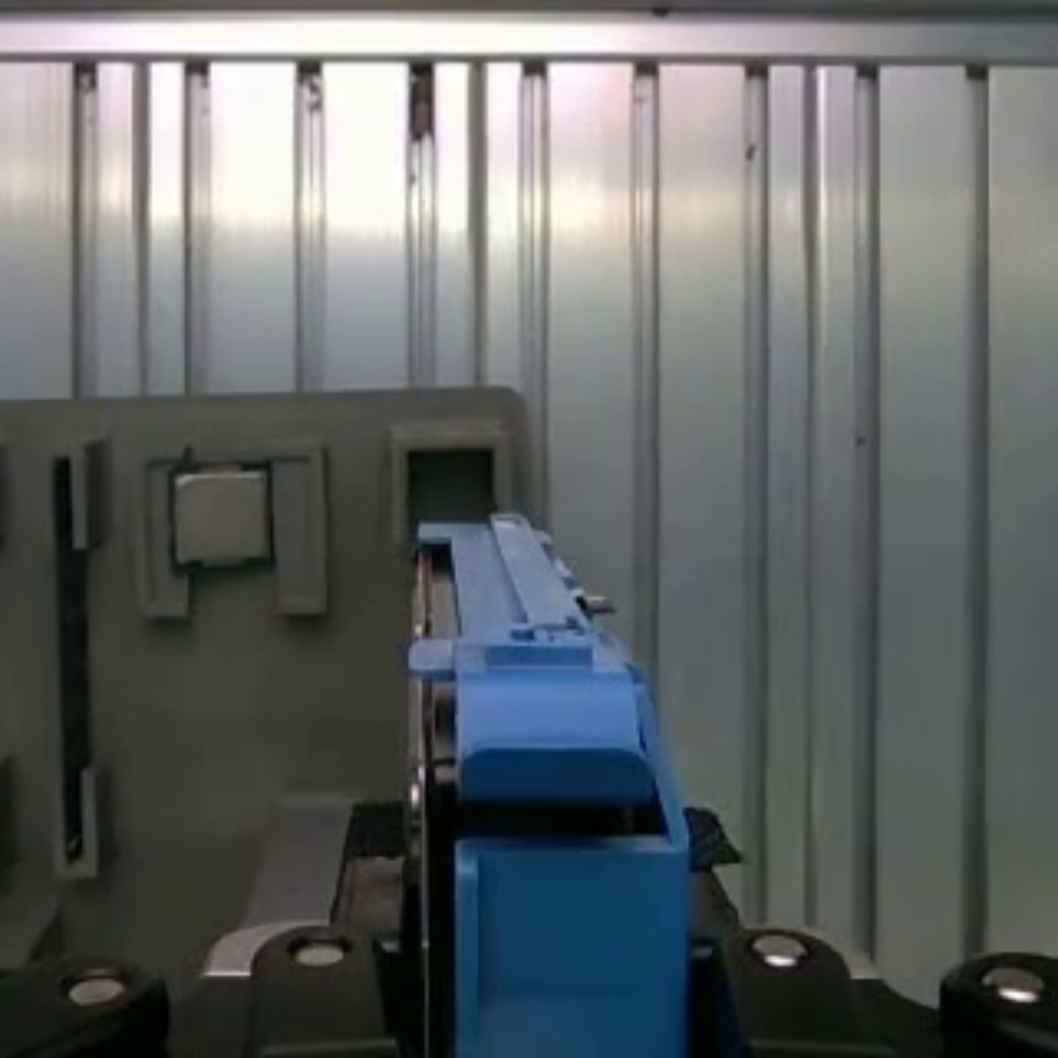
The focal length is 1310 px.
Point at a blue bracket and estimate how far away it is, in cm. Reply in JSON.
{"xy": [568, 908], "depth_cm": 11.9}
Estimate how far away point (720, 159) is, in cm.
47.0
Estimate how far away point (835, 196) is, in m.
0.470
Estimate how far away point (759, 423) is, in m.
0.470
